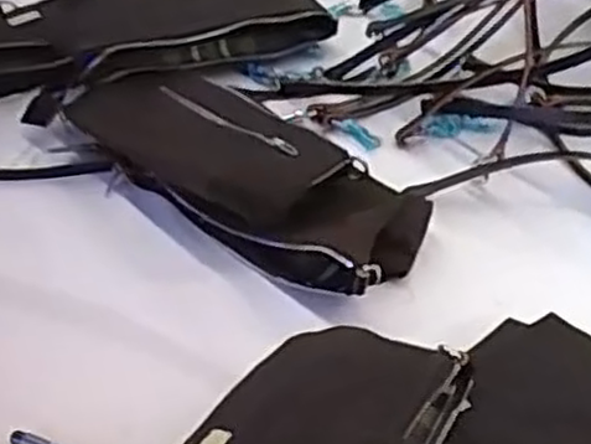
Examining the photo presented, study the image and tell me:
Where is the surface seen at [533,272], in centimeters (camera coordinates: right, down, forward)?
(17.2, 3.6, 63.6)

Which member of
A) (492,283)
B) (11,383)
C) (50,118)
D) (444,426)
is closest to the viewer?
(444,426)

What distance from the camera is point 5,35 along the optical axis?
2.630 feet

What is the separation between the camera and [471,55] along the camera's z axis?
0.791 metres

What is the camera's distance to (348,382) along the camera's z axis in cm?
46.4

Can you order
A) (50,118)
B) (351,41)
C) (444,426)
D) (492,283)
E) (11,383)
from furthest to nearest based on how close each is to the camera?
1. (351,41)
2. (50,118)
3. (492,283)
4. (11,383)
5. (444,426)

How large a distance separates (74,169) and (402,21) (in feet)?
0.991

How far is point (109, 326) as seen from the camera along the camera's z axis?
597mm

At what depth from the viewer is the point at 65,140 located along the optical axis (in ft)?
2.341

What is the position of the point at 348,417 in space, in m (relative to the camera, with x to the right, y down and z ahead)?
(0.026, 0.096, 0.436)

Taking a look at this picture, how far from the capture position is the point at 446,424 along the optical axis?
18.87 inches

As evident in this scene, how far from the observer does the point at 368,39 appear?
2.570ft

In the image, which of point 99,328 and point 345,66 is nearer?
point 99,328

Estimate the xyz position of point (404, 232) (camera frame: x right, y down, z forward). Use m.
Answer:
(0.076, 0.007, 0.618)

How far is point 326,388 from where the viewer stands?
18.19 inches

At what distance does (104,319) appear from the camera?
0.601m

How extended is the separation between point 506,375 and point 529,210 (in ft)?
0.725

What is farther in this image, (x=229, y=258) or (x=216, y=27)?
(x=216, y=27)

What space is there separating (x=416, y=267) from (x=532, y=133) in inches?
6.53

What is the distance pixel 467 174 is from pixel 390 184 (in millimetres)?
60

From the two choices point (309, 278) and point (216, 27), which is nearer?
point (309, 278)

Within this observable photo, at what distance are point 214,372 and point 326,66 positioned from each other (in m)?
0.337

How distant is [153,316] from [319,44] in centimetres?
32.1
